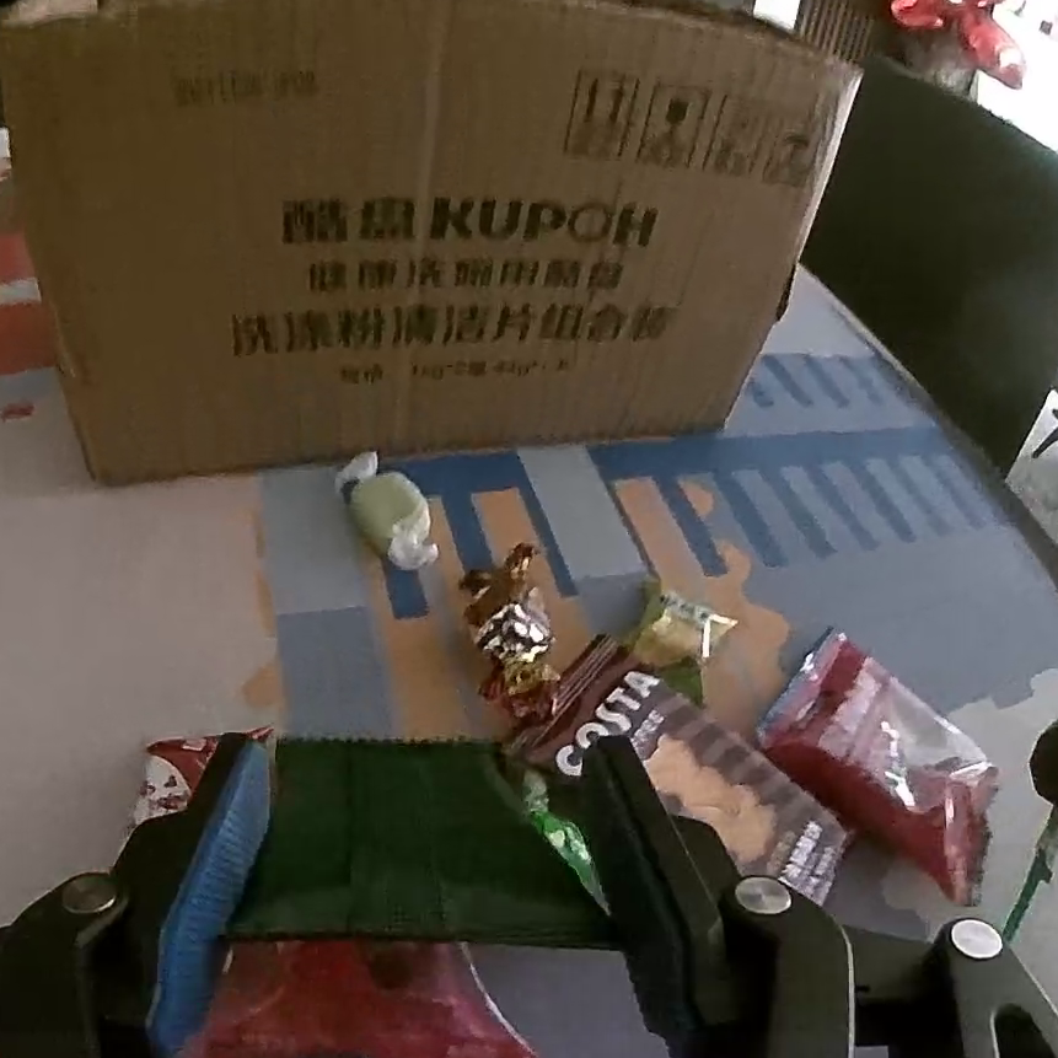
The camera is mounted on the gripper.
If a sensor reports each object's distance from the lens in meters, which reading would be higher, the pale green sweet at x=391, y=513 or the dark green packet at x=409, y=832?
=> the pale green sweet
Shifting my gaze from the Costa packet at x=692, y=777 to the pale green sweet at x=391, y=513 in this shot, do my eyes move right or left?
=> left
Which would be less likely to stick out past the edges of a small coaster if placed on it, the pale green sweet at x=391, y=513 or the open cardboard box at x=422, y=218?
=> the pale green sweet
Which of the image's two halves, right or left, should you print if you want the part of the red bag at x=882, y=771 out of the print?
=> left
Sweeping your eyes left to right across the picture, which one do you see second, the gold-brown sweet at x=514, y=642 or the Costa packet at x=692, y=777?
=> the Costa packet
